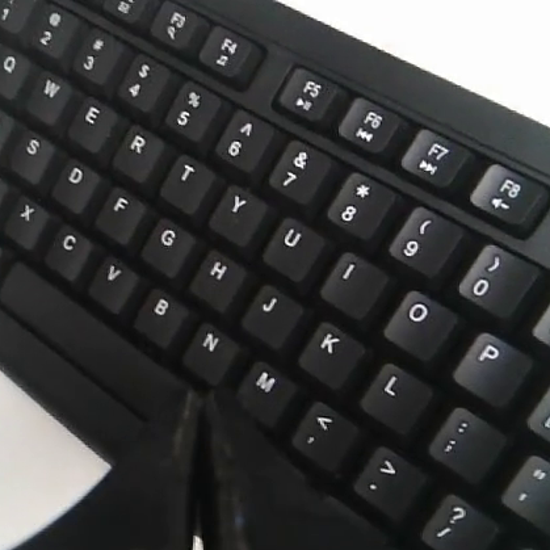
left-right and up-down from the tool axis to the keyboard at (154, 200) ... Left by 1 centimeter, up by 3 centimeters.
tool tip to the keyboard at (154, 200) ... 10 centimeters.
